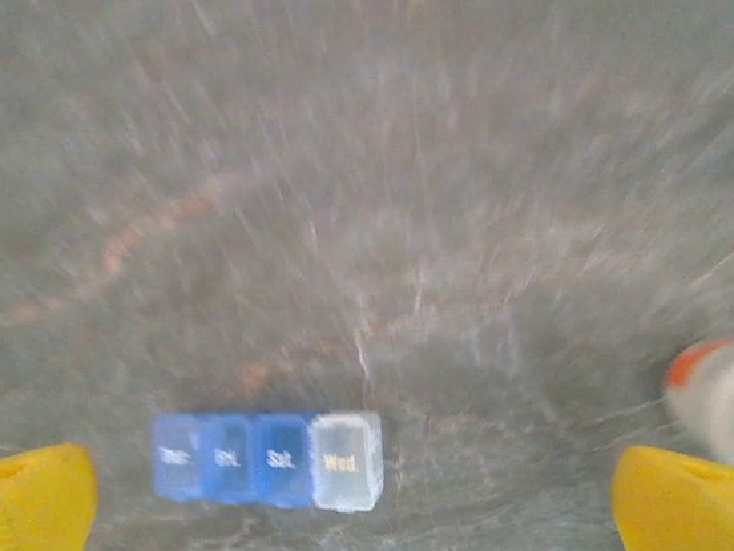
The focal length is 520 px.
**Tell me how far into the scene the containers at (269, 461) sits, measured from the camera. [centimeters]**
Close to 23.6 cm.

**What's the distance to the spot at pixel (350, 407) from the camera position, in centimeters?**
I'd say 24.9 cm.

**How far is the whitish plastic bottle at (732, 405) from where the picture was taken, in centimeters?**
I'd estimate 15.3 cm.

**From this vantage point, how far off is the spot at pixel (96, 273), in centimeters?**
The depth is 30.0 cm.

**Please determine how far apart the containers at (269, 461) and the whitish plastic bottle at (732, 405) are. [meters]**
My estimate is 0.178 m.

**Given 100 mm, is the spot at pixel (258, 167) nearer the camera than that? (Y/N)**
N

